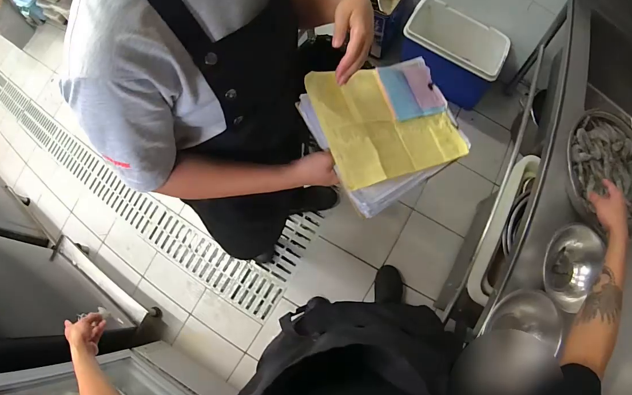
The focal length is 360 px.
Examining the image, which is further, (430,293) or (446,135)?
(430,293)

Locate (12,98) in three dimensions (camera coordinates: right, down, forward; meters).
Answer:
(-2.325, -0.737, 1.889)

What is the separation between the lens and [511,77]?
1.43 metres

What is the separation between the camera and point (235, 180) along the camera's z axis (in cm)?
53.9

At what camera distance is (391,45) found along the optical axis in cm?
154.8

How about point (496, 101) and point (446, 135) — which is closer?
point (446, 135)

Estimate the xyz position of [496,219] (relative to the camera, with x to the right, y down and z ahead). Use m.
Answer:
(0.550, 0.071, 0.975)

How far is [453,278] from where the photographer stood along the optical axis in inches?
52.39

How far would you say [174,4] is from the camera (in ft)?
1.05

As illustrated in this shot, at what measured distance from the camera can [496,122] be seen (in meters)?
1.55

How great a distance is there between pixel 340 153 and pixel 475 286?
2.095 ft

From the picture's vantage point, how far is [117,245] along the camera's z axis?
1.57m

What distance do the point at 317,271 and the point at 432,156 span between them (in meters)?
0.95

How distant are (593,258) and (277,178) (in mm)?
715

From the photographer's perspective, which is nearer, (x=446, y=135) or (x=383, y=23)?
(x=446, y=135)

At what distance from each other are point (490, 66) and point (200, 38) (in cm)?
148.8

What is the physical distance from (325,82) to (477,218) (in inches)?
42.70

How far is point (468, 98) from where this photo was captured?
5.026 feet

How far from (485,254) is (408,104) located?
21.14 inches

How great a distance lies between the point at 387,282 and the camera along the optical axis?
1434mm

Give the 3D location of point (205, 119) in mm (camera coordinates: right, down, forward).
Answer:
(-143, -101, 435)
